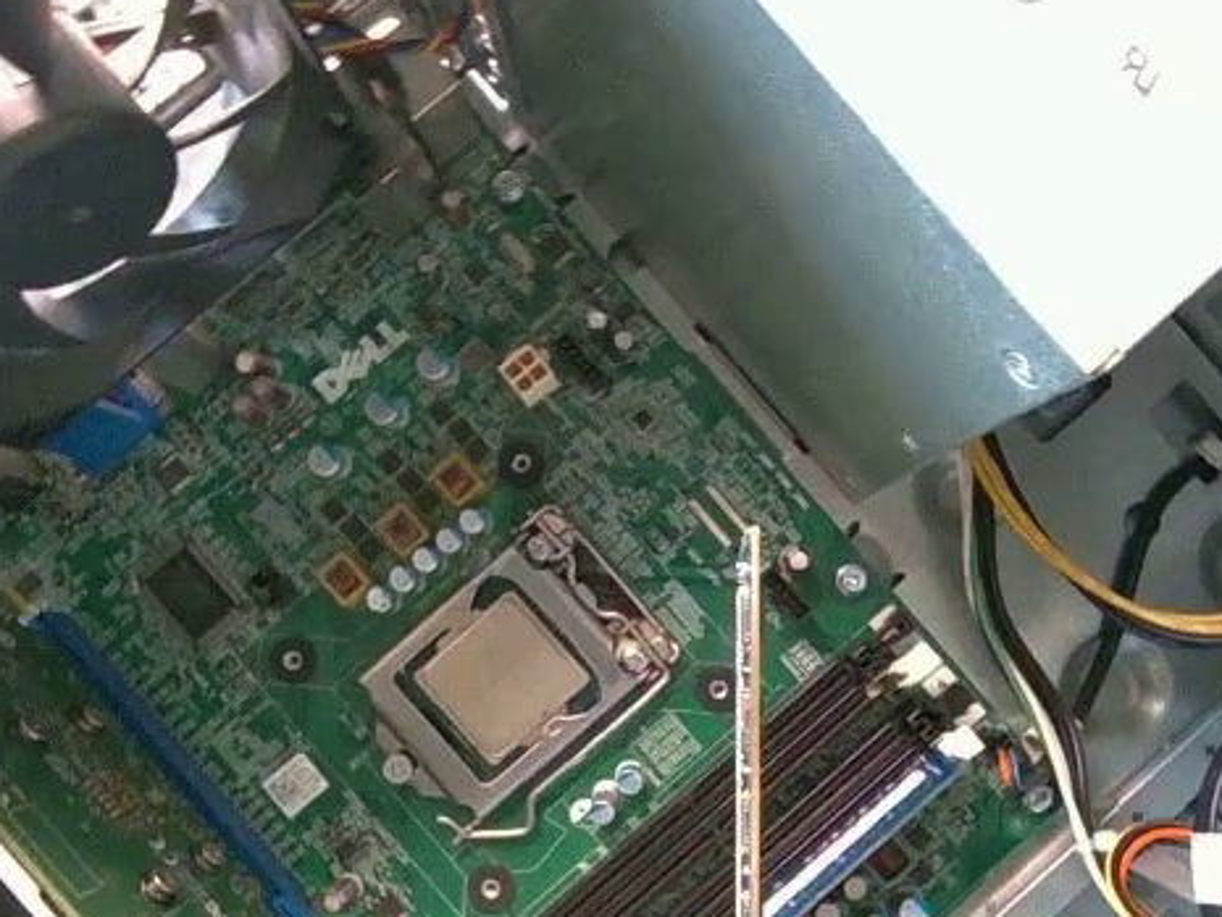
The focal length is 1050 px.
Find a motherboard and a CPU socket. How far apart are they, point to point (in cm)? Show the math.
Motherboard: pixel (290, 752), depth ≈ 25.8 cm
CPU socket: pixel (508, 687), depth ≈ 25.4 cm
Gap across the image ≈ 5.8 cm
Depth gap = 25.8 − 25.4 = 0.4 cm
Total distance = √(gap across the image² + depth gap²) = √(5.8² + 0.4²) = 5.8 cm
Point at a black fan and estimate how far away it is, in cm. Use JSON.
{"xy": [45, 227], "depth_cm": 16.0}
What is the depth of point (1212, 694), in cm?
27.7
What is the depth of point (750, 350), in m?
0.25
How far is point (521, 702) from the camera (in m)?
0.25
